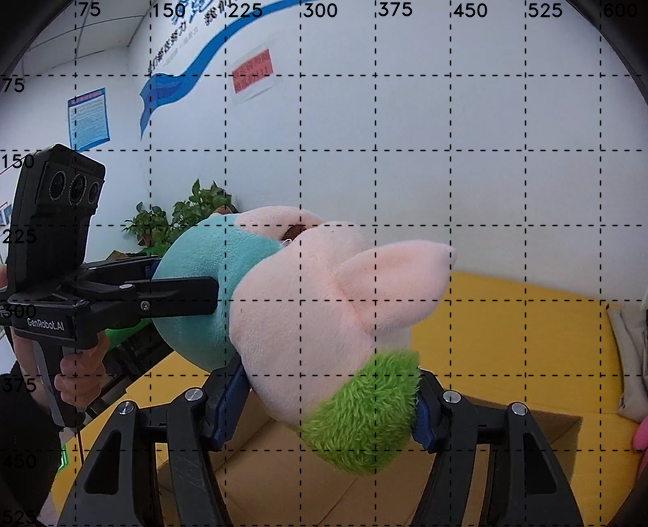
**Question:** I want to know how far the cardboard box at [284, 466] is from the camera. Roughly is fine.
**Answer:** 262 millimetres

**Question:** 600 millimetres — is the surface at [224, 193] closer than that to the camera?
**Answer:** no

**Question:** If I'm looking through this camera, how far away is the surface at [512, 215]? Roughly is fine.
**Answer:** 476 millimetres

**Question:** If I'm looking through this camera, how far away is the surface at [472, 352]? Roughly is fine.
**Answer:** 384 millimetres

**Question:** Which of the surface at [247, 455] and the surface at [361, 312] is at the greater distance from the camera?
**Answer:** the surface at [247, 455]

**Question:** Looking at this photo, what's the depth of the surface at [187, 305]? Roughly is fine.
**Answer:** 108 millimetres

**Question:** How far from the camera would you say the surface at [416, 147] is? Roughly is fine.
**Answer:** 542 millimetres

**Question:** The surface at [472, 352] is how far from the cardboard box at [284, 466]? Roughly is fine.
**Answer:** 372 millimetres

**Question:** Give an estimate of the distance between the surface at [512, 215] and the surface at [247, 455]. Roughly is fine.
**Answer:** 747 millimetres

